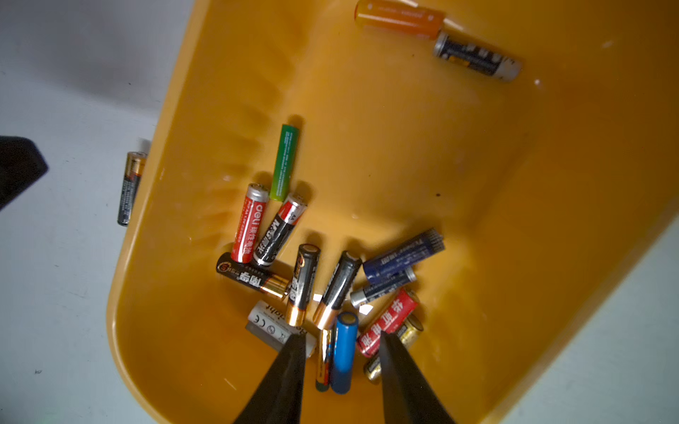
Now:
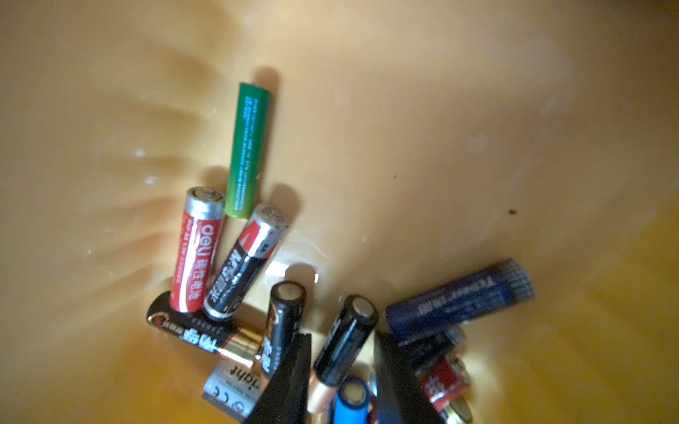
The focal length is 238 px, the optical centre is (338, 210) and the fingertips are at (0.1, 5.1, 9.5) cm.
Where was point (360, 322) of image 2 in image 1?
[351, 264]
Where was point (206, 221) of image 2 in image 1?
[259, 202]
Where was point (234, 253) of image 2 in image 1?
[275, 221]
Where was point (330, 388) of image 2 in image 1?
[333, 310]
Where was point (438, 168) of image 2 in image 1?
[393, 170]
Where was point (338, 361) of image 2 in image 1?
[338, 291]
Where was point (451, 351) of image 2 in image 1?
[405, 284]
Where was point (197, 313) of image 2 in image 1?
[248, 263]
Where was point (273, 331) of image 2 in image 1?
[300, 272]
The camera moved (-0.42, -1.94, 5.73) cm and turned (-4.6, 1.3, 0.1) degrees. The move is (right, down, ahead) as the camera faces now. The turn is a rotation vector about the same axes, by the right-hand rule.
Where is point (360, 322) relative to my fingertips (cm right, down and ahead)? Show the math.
Match in image 1: (351, 264)
Lens distortion: small
Without the rotation = (351, 264) rotated by (4.6, -1.3, -0.1) degrees = (346, 244)
Shift in y = 244 - 322 = -78 px
Pixels from centre = 244 - 210 = 34 px
Depth = (focal length * move down - pixels from centre * move ahead) / shift = (238 * (-1.94) - 34 * 5.73) / (-78) = (-461.72 - 194.82) / (-78) = -656.54 / (-78) = 8.4 cm
Right of the camera: about 0.8 cm
Down from the camera: about 3.7 cm
From the fingertips = (right, down, depth) - fingertips = (0.8, 3.7, 8.4) - (0.1, 5.1, 9.5) = (0.7, -1.4, -1.1) cm
Would closing now pinch that exact spot? maybe
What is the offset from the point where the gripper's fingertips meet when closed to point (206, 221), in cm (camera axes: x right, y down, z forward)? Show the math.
Match in image 1: (259, 202)
Lens distortion: small
Without the rotation = (259, 202) rotated by (4.6, -1.3, -0.1) degrees = (252, 183)
Shift in x = 252 - 206 = 46 px
Pixels from centre = 252 - 338 = -86 px
Depth = (focal length * move right - pixels from centre * move ahead) / shift = (238 * (-0.42) - (-86) * 5.73) / 46 = (-99.96 - (-492.78)) / 46 = 392.82 / 46 = 8.5 cm
Right of the camera = (x - centre x) * depth / focal length = (206 - 338) * 8.5 / 238 = -4.7 cm
Down from the camera = (y - centre y) * depth / focal length = (221 - 210) * 8.5 / 238 = 0.4 cm
From the fingertips = (right, down, depth) - fingertips = (-4.7, 0.4, 8.5) - (0.1, 5.1, 9.5) = (-4.8, -4.7, -1.0) cm
Would closing now pinch that exact spot? no
